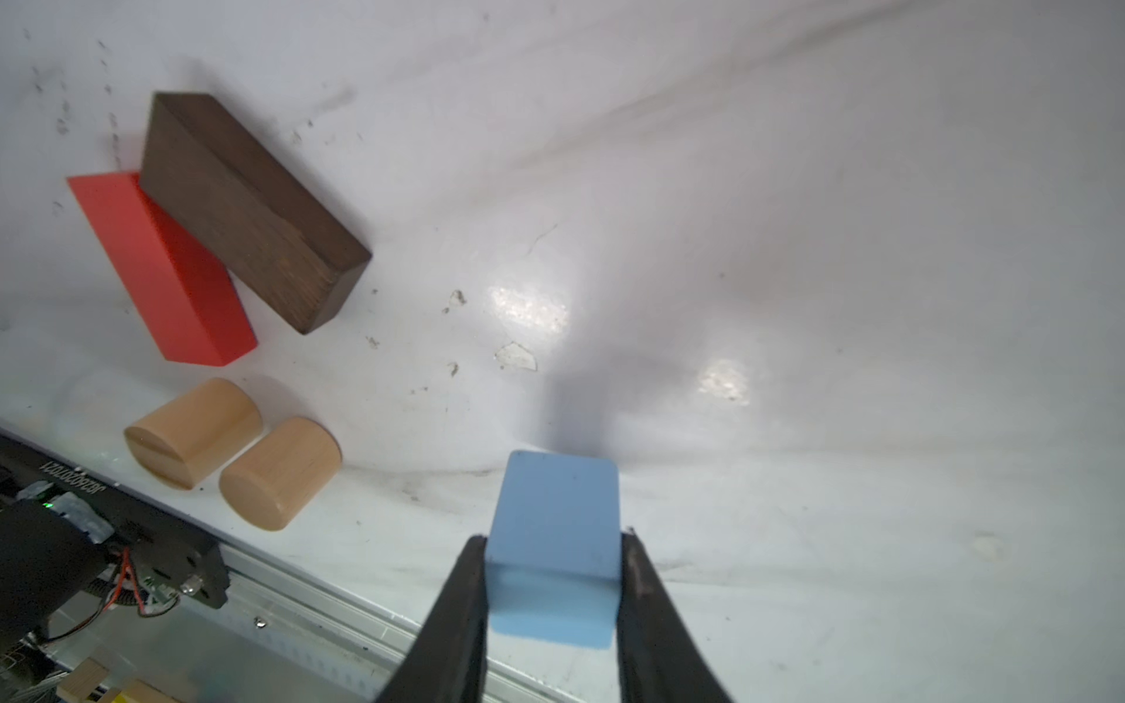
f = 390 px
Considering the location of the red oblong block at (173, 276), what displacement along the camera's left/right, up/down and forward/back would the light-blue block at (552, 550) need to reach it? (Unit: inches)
left: 4.7 / up: 2.4 / forward: 1.6

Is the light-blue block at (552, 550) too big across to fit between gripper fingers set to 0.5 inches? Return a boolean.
true

